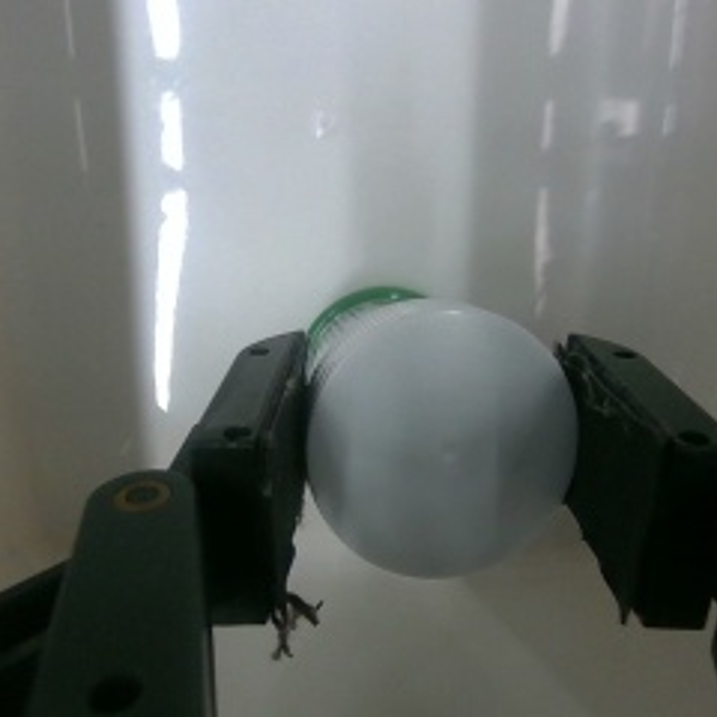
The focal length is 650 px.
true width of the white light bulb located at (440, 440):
4 cm.
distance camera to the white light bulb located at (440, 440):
9 cm.
